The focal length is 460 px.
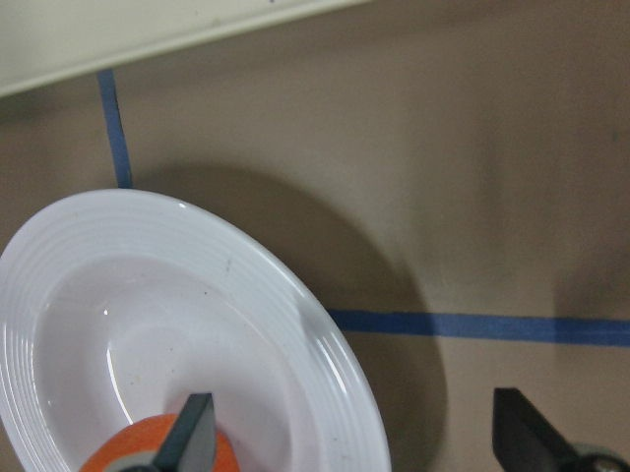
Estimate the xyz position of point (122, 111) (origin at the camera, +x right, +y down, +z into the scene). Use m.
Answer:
(-0.092, -0.059, 0.215)

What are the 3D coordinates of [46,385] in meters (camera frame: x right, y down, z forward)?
(-0.146, 0.081, 0.246)

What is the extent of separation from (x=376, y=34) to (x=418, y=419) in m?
0.154

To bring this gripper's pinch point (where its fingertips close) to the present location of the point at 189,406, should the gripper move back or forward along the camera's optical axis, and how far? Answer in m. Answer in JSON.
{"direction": "back", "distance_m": 0.026}

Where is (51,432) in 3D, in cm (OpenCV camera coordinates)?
(-14.7, 10.9, 25.1)

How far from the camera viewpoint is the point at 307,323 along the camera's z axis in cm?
16.5

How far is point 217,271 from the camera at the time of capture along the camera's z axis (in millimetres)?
177

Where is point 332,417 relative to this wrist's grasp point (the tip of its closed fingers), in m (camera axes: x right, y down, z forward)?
(-0.006, 0.012, 0.016)

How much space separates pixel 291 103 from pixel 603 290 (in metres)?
0.132

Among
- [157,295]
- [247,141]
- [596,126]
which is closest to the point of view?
[596,126]

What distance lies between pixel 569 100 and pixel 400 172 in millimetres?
59

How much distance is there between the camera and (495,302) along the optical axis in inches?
6.67

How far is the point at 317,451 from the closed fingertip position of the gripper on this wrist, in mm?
48

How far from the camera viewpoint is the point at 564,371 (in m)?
0.166

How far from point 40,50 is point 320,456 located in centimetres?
23.1

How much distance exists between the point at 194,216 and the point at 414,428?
0.127 metres

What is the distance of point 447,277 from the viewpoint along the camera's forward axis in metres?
0.174

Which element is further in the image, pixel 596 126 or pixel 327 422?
pixel 327 422

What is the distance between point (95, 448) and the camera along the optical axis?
253 mm

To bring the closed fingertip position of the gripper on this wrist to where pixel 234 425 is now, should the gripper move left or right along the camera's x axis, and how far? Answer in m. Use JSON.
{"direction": "left", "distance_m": 0.052}

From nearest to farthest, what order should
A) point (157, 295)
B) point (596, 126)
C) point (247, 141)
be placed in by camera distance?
point (596, 126)
point (247, 141)
point (157, 295)

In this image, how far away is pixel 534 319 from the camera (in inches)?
6.52

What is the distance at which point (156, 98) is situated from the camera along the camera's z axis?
206mm

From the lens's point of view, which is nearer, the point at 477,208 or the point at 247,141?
the point at 477,208

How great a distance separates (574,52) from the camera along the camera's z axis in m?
0.142

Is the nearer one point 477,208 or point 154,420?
point 477,208

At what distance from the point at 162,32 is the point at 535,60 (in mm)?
147
